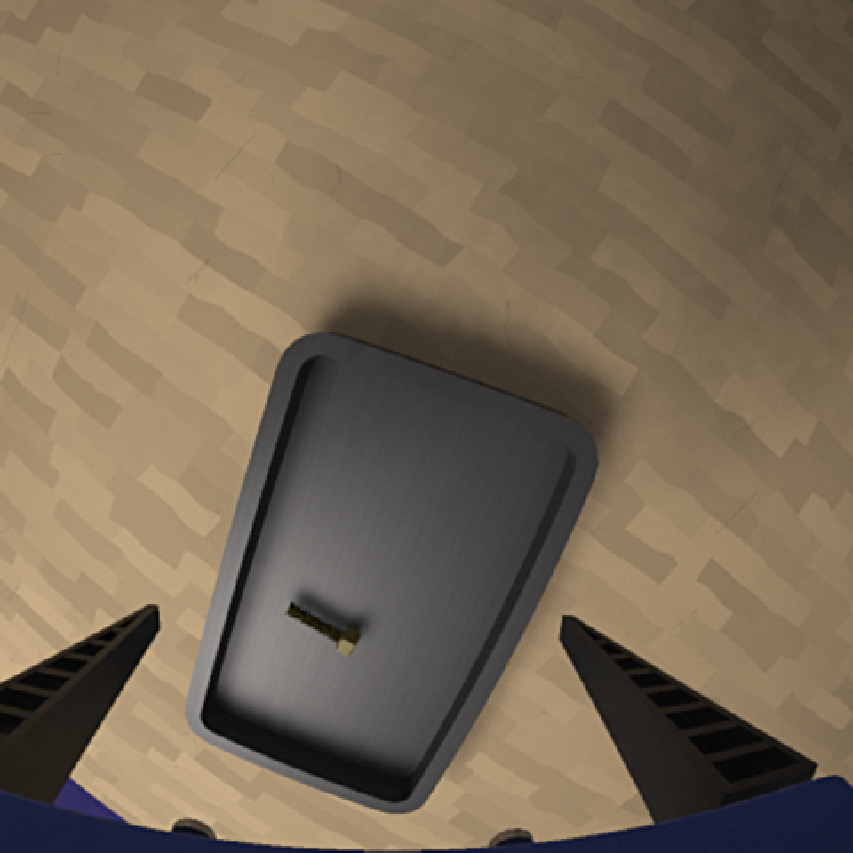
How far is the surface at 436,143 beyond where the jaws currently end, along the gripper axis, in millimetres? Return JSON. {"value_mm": 53}
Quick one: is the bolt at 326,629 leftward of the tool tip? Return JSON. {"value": true}
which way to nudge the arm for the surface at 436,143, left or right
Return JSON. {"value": "right"}
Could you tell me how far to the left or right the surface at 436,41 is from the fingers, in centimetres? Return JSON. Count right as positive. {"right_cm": 2.5}
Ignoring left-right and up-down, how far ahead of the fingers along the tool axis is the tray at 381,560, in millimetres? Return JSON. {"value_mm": 58}
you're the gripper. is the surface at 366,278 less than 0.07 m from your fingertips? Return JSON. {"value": false}
